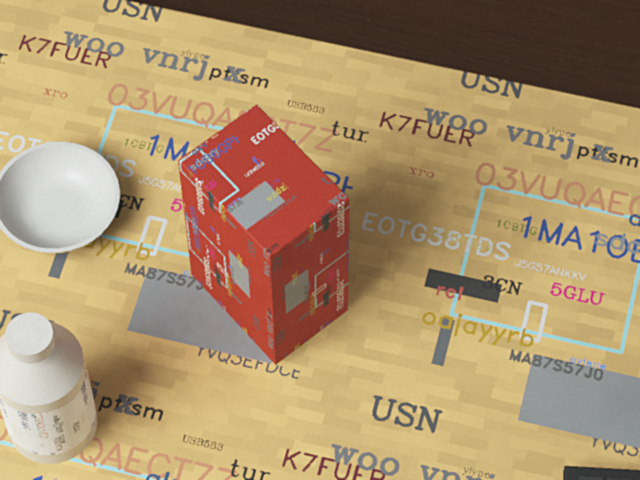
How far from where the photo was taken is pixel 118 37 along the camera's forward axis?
1682mm

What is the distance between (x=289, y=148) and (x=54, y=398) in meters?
0.223

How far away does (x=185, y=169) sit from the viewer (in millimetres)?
1442

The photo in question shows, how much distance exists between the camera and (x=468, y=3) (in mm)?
2646

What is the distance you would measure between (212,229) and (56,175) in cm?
19.1

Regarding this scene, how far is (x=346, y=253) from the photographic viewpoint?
1.491 m

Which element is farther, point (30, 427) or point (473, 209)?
point (473, 209)

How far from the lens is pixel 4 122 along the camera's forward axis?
1.646m

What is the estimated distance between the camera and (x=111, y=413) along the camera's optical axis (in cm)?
153.0

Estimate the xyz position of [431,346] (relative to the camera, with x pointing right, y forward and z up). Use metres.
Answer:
(0.078, 1.554, -0.075)

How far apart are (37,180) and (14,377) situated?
0.232m

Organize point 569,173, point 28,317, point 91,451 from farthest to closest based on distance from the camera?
point 569,173, point 91,451, point 28,317

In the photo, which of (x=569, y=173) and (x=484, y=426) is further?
(x=569, y=173)

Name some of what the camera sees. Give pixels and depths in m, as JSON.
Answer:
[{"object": "bottle", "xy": [45, 390], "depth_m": 1.425}, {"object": "bowl", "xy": [57, 197], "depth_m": 1.609}]

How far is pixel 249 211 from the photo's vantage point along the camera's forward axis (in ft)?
4.671

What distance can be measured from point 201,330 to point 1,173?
18.7 cm

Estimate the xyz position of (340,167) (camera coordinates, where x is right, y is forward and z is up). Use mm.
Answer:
(15, 1625, 53)

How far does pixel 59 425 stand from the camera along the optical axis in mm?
1463
